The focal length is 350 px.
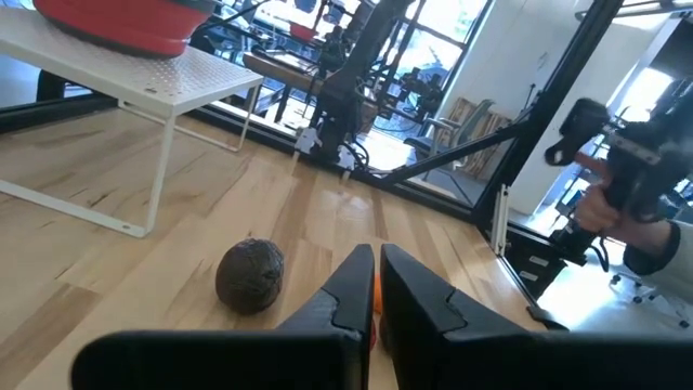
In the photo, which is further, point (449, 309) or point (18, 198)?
point (18, 198)

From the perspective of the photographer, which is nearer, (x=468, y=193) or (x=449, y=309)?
(x=449, y=309)

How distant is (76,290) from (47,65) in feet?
0.581

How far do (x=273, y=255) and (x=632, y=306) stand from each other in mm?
4043

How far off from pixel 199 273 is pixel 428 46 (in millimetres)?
4099

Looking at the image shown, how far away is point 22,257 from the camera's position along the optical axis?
265 millimetres

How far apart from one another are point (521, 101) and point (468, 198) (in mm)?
3524

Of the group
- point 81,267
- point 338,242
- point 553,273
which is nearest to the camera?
point 81,267

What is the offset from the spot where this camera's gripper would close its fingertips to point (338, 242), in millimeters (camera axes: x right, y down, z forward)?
(-24, 39, 362)

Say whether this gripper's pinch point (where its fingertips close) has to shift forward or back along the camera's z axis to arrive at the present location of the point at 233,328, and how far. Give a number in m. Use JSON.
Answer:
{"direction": "forward", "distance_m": 0.173}

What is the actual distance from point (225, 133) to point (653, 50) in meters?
4.356

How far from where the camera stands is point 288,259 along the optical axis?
1.300 feet

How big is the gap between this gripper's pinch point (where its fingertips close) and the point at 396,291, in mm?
28

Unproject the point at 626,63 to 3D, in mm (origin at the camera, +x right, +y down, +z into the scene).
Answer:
(2732, -1332, 3420)

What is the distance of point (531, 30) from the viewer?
11.754 feet

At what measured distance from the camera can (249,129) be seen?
70.2 cm

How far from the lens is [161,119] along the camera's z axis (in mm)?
610

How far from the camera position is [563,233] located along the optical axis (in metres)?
0.799

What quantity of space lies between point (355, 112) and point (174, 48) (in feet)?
1.171

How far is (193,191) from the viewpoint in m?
0.445

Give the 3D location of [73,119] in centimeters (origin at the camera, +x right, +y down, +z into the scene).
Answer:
(-38.5, -11.1, 48.6)

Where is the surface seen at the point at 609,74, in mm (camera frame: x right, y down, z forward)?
(2599, -1244, 3469)

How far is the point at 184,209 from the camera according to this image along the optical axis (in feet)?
1.317

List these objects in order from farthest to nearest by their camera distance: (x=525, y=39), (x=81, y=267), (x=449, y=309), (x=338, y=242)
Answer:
(x=525, y=39) > (x=338, y=242) > (x=81, y=267) > (x=449, y=309)

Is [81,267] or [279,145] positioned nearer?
[81,267]

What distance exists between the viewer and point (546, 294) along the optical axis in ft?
2.688

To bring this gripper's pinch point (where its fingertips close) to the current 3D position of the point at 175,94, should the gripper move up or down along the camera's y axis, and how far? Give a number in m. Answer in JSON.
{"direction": "up", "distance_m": 0.110}
